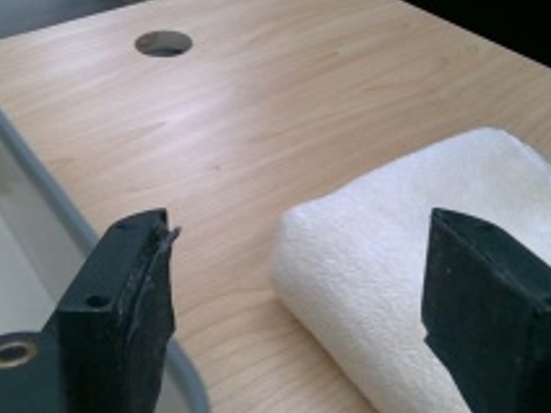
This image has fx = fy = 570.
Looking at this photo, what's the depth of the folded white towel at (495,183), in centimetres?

about 29.8 centimeters

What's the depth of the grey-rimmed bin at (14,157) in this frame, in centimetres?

about 23.3 centimeters

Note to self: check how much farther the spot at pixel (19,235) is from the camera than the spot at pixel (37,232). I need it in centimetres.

about 4.3 centimeters

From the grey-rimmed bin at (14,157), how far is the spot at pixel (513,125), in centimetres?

about 34.6 centimeters

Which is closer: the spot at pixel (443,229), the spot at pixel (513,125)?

the spot at pixel (443,229)

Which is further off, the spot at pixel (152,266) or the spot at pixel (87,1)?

the spot at pixel (87,1)

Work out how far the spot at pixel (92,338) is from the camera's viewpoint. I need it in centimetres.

about 7.0 centimeters

